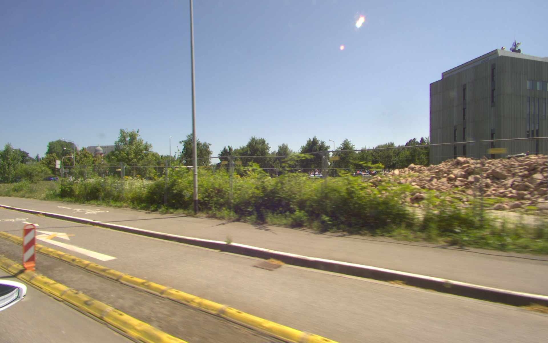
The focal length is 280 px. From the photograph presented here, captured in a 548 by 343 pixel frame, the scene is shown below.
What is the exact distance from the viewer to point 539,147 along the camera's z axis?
57853 mm

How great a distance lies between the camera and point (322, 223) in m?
7.37

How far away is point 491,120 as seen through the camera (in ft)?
187

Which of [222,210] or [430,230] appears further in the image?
[222,210]

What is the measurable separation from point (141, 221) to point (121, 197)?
601 cm

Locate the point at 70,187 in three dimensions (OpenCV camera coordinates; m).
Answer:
(-12.13, 0.63, 16.68)

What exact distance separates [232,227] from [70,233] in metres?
4.41

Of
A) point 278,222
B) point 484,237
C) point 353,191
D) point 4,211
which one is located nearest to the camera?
point 484,237

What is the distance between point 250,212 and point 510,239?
6476 mm

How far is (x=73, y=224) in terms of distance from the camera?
9.15 metres

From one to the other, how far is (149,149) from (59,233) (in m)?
19.2

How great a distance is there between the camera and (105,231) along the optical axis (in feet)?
26.3

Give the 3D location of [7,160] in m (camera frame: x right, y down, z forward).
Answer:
(-40.81, -2.44, 42.92)

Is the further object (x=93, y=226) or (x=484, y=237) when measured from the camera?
(x=93, y=226)

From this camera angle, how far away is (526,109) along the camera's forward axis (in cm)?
5685

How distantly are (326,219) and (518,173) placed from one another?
10.2 meters

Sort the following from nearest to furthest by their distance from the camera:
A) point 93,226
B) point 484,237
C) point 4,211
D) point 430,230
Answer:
point 484,237 < point 430,230 < point 93,226 < point 4,211

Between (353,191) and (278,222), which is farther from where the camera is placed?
(278,222)

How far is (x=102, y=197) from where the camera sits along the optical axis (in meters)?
14.5

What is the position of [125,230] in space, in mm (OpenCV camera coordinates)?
(-4284, 1479, 8079)

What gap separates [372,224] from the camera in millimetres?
7176

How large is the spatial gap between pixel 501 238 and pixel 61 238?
9.78 metres

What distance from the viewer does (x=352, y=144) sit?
74.6 meters
